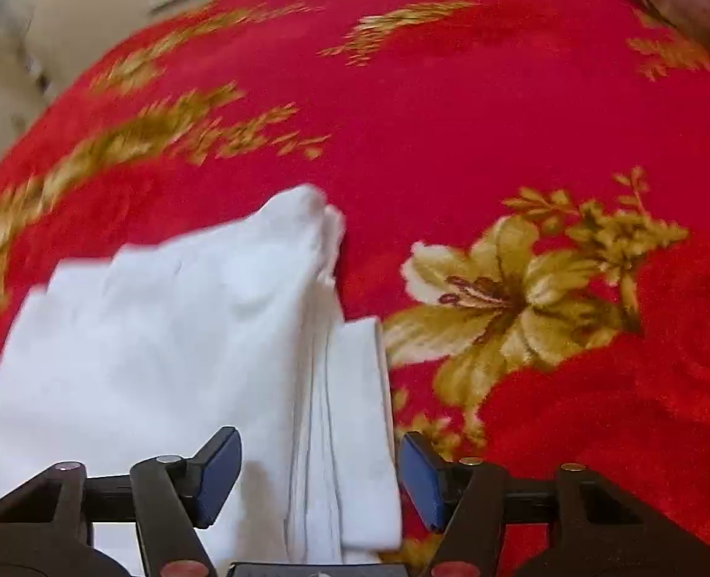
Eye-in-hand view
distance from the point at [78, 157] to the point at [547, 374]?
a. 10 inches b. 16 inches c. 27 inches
c. 27 inches
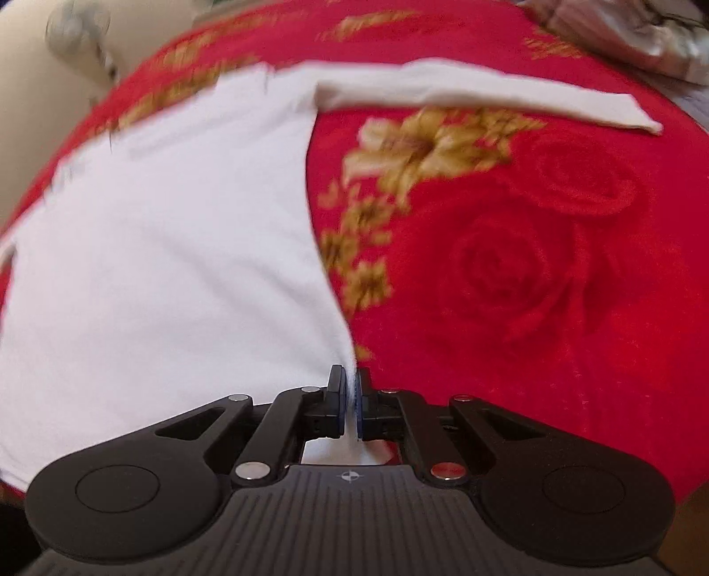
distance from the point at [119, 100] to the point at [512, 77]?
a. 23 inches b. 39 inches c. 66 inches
b. 39 inches
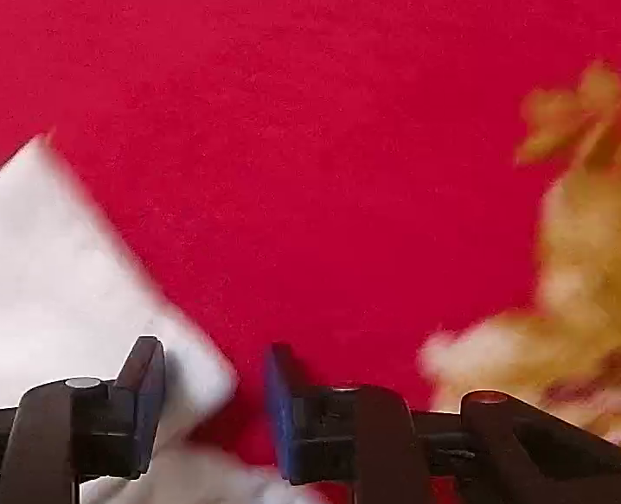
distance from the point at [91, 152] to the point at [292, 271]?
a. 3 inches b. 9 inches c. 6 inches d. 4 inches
d. 4 inches
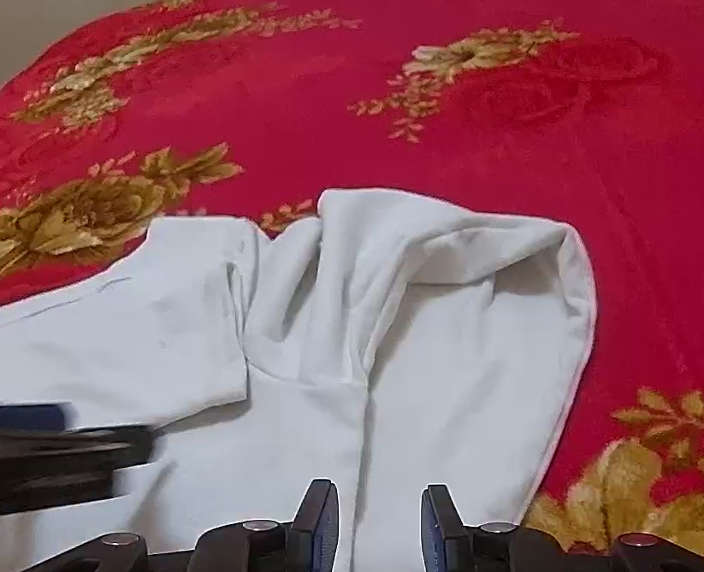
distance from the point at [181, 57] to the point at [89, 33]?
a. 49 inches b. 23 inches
b. 23 inches
